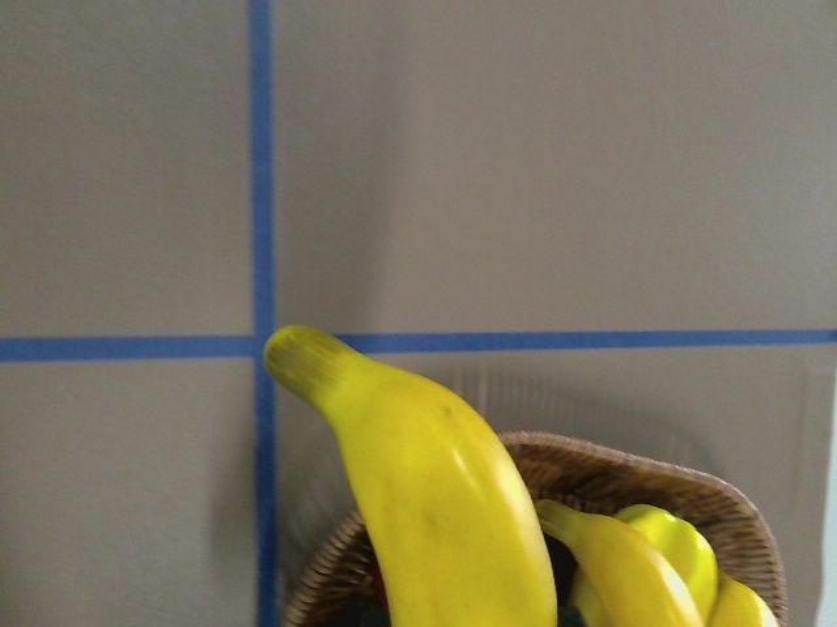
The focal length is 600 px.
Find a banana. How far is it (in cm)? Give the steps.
Pixel: (446, 506)
Edge pixels: (358, 506), (497, 439)
Span in the image = sqrt((497 - 358)^2 + (506 - 439)^2) = 154 px
Actual span: about 3.6 cm
Depth = focal length * actual span / span in the image = 600 * 3.6 / 154 = 14.0 cm
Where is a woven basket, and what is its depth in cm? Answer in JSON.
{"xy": [594, 477], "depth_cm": 31.8}
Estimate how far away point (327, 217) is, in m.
0.29
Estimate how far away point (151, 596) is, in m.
0.28
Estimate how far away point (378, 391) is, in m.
0.15
